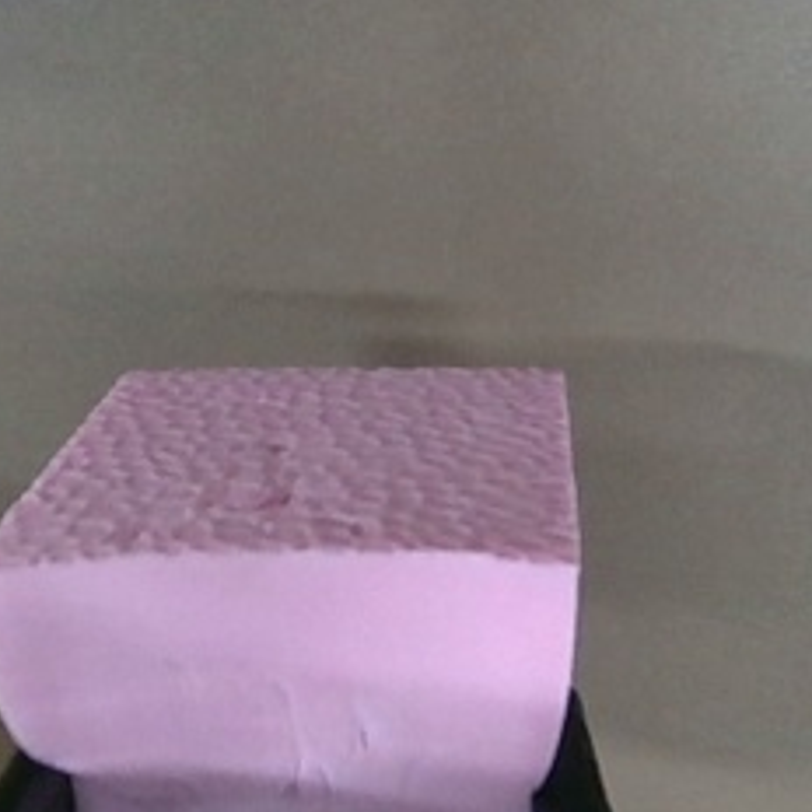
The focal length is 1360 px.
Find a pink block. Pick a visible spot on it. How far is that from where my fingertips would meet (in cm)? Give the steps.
Where the fingertips would meet: pixel (311, 754), depth ≈ 16.4 cm
Pink block: pixel (278, 603), depth ≈ 12.5 cm
Ahead = object depth - fingertip depth = 12.5 - 16.4 = -3.9 cm
Right of the fingertips ≈ 0.0 cm
Down from the fingertips ≈ -2.8 cm
Straight-line distance = √(ahead² + right² + down²) = √((-3.9)² + 0.0² + (-2.8)²) = 4.8 cm
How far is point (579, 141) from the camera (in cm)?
21.3
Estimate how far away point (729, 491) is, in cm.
22.2
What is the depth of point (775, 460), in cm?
21.9
